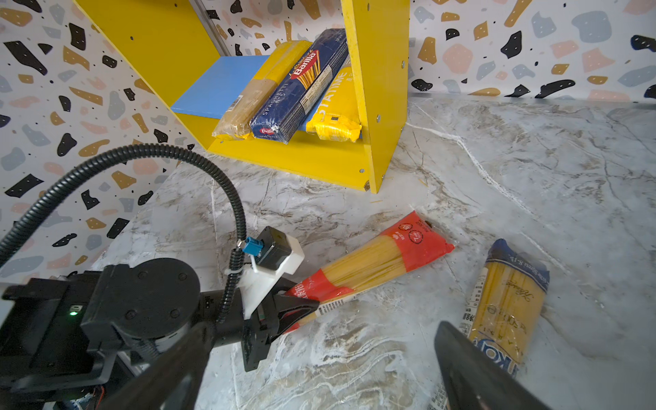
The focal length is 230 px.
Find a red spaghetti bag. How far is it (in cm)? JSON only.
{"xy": [376, 262], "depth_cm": 31.9}
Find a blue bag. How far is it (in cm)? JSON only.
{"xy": [507, 305], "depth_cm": 26.9}
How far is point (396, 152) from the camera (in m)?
0.479
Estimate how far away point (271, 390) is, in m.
0.321
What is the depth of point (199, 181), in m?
0.609
